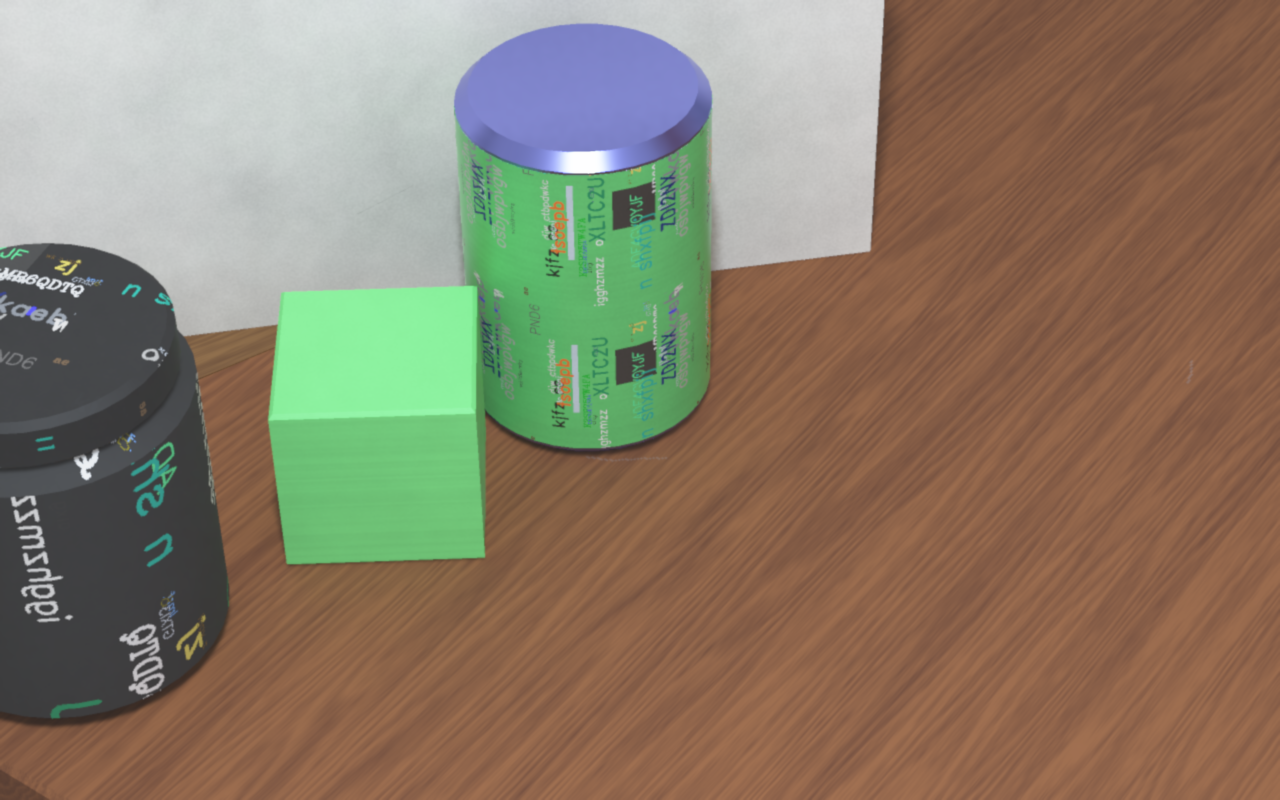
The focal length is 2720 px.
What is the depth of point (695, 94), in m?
0.77
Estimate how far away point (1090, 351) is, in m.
0.86
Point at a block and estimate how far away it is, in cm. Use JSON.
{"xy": [379, 425], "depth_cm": 75.1}
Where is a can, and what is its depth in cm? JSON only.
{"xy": [588, 232], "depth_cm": 76.3}
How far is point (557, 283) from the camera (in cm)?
77.6
